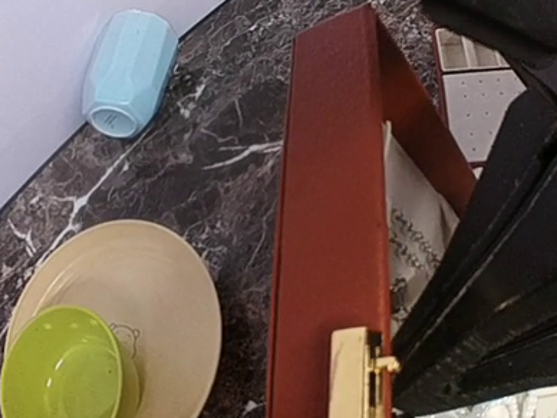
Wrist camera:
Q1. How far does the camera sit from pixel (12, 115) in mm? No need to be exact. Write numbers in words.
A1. four hundred sixty-three millimetres

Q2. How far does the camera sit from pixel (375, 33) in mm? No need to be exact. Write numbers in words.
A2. one hundred forty millimetres

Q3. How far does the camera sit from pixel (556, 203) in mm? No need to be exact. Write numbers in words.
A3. seventy-seven millimetres

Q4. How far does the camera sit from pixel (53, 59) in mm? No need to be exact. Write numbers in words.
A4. four hundred sixty-four millimetres

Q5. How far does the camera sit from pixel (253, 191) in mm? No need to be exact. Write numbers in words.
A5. three hundred ninety-six millimetres

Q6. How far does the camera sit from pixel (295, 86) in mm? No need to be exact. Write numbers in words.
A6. one hundred forty-two millimetres

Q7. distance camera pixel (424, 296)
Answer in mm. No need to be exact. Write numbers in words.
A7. one hundred nine millimetres

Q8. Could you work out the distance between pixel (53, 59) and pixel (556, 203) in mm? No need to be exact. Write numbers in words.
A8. five hundred five millimetres

